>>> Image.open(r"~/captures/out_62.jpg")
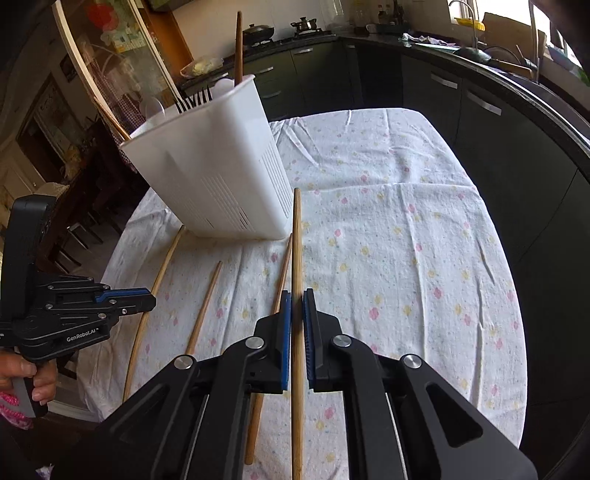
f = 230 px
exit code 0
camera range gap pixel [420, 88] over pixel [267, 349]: 20.3in
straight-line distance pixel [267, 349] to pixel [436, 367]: 5.6in
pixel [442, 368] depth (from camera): 5.0in
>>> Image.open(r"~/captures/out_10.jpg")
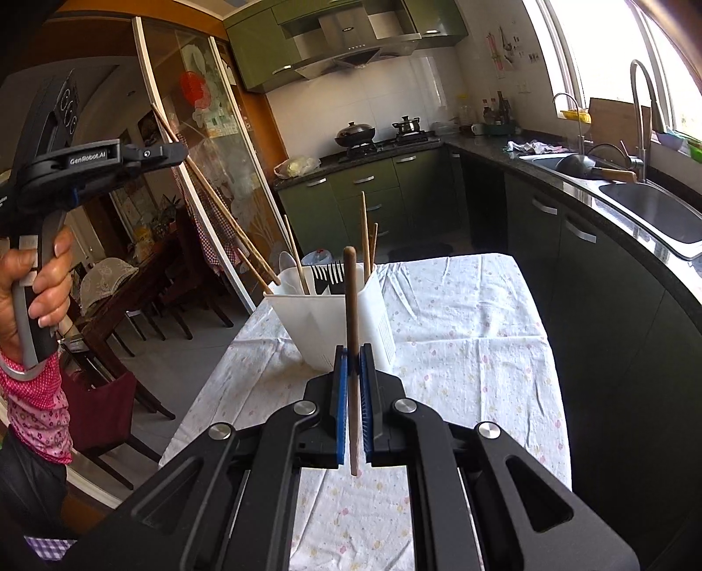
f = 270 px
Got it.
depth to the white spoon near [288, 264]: 14.7in
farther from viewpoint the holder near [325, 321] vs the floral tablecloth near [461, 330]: The floral tablecloth
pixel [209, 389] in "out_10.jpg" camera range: 17.4in
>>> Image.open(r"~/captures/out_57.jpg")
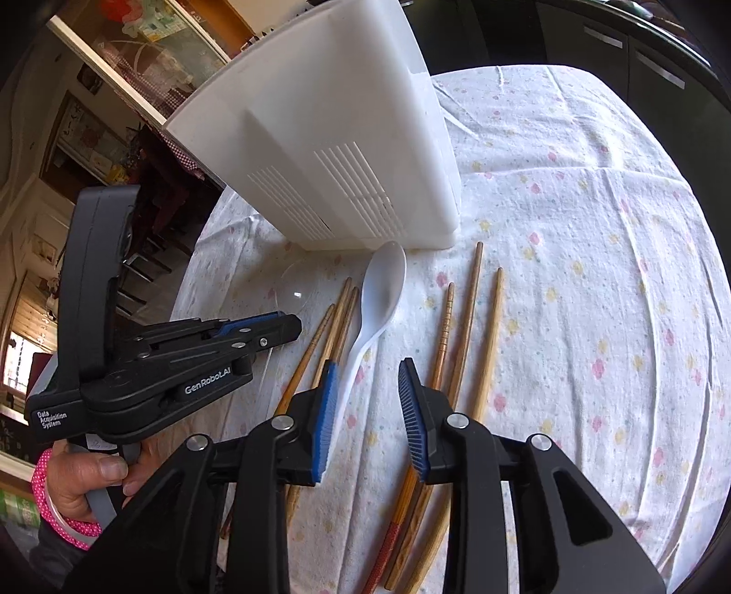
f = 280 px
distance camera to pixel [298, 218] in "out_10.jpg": 78.5in
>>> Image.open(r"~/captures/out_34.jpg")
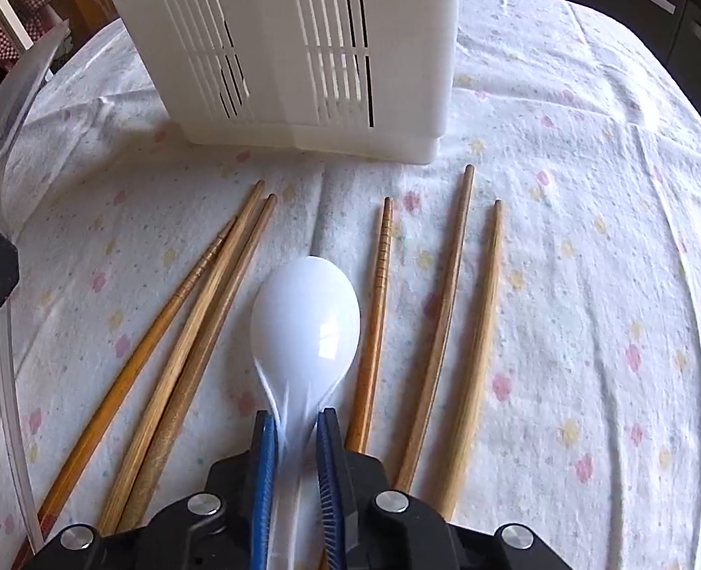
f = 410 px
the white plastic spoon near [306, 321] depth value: 4.9in
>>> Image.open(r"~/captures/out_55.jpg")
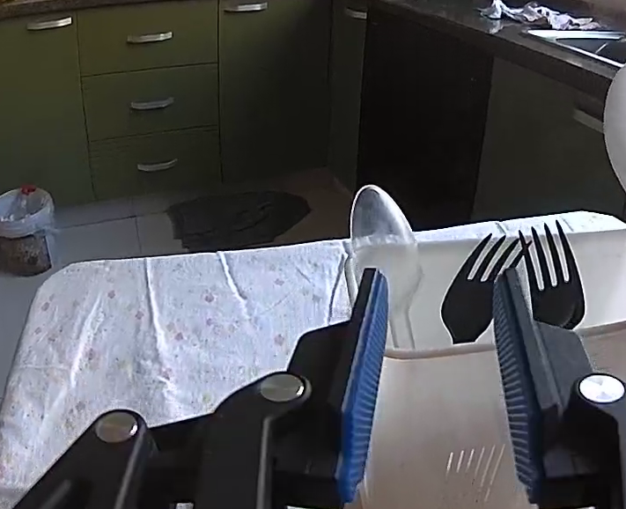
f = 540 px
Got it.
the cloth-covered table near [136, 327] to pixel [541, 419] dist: 14.6in
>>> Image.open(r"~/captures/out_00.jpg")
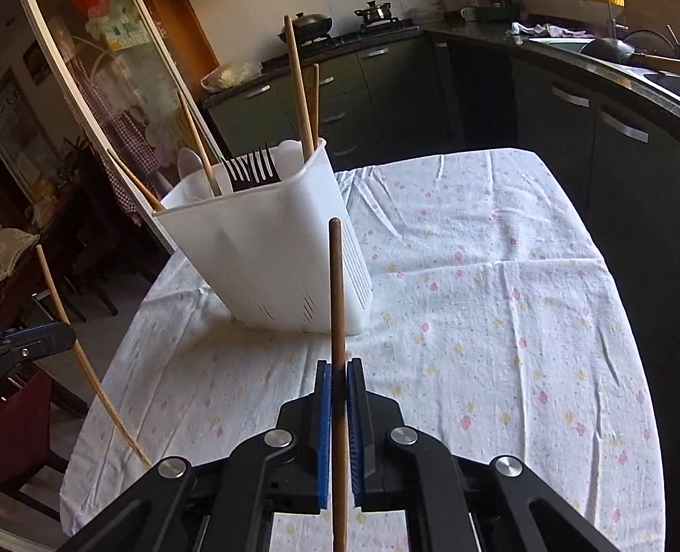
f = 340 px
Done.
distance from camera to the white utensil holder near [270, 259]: 9.4in
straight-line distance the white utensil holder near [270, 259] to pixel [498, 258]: 8.3in
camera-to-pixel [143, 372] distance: 13.5in
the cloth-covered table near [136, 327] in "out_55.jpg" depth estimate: 15.8in
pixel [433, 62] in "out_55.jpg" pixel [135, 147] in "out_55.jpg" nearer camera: Pixel [433, 62] in "out_55.jpg"
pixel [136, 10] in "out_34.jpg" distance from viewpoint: 4.9in
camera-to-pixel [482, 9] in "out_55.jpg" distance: 47.6in
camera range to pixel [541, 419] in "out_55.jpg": 3.0in
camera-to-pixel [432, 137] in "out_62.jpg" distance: 11.1in
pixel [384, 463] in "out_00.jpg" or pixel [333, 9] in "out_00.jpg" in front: Pixel [384, 463] in "out_00.jpg"
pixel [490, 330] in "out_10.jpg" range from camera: 14.3in
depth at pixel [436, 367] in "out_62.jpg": 5.1in
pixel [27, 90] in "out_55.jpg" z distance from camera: 59.4in
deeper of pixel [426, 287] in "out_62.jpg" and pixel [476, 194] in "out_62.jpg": Pixel [476, 194] in "out_62.jpg"
